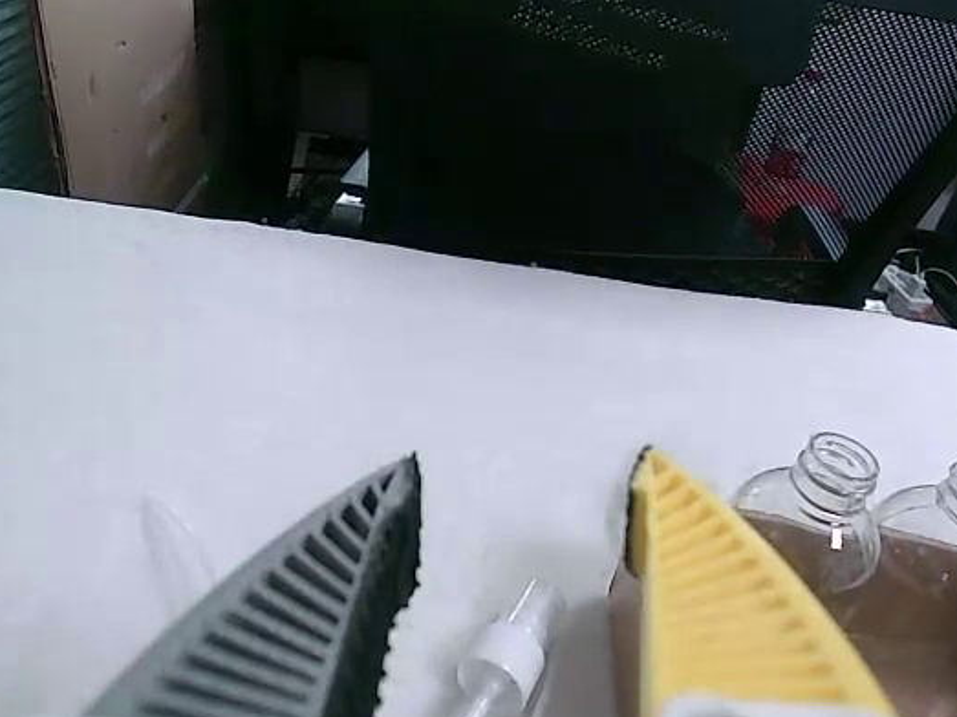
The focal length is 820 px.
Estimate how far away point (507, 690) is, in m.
0.262
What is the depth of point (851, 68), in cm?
55.4
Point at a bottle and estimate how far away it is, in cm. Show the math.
Location: (809, 509)
Endpoints: (790, 467), (877, 560)
Span in pixels = √((877 - 790)² + (560 - 467)²) = 127 px
Real span ≈ 3.5 cm
Distance = focal length × real span / span in pixels = 820 × 3.5 / 127 = 22.6 cm
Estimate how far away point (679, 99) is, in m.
0.590
